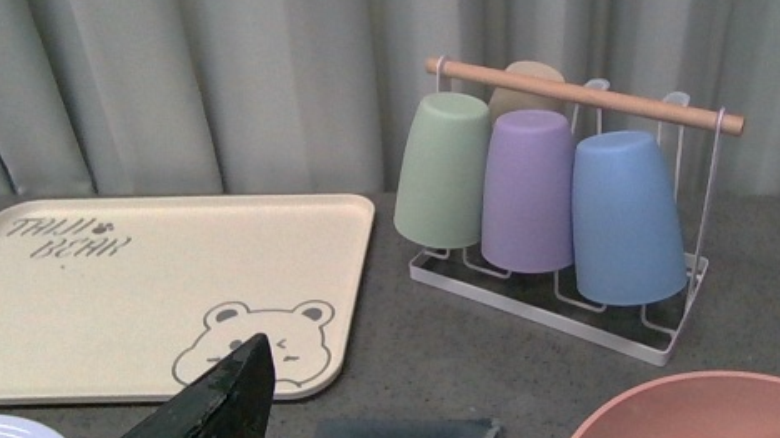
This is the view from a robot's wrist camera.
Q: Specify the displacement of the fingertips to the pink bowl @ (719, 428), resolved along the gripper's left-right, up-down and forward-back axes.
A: 11.8 centimeters right, then 20.6 centimeters down, then 16.5 centimeters forward
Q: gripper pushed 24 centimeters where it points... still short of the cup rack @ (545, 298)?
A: yes
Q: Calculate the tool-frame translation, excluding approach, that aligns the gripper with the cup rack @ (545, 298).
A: 4.6 centimeters right, then 26.7 centimeters down
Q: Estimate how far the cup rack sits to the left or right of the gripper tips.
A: 4.6 centimeters right
